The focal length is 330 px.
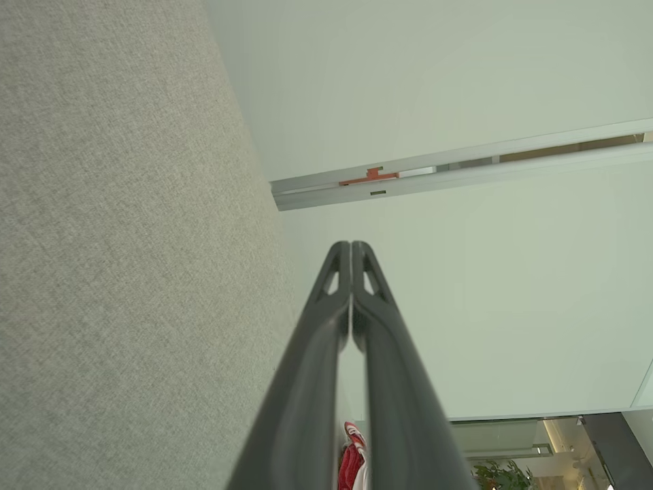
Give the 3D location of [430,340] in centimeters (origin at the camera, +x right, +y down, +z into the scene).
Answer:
(31.1, 28.4, 98.2)

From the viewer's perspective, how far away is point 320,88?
642mm

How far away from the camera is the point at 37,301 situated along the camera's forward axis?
15.4 centimetres

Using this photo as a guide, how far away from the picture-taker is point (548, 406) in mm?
1098

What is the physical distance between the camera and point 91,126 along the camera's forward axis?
187mm

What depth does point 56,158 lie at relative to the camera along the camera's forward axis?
166mm

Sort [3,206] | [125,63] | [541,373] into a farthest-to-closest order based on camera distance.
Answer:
[541,373]
[125,63]
[3,206]

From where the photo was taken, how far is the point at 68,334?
16.6 centimetres

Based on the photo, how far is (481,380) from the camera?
1.06 metres

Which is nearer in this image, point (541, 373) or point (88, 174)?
point (88, 174)

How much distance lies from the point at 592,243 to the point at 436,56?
57.0 cm

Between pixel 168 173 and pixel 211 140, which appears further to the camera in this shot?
pixel 211 140

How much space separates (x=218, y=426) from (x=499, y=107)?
0.69 metres

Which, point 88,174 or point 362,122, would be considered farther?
point 362,122

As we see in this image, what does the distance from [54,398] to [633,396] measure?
4.917 ft

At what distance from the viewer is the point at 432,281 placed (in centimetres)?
86.0

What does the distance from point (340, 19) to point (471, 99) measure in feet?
0.94

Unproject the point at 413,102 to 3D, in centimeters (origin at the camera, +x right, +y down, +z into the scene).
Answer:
(17.2, -28.1, 63.2)

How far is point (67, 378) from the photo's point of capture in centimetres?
16.4

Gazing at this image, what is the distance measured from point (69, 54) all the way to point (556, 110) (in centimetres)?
74.4

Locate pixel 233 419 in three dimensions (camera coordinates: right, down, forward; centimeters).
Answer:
(-7.9, 14.9, 28.7)

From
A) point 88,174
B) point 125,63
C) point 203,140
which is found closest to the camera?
point 88,174

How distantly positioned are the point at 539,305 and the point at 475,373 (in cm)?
32.6
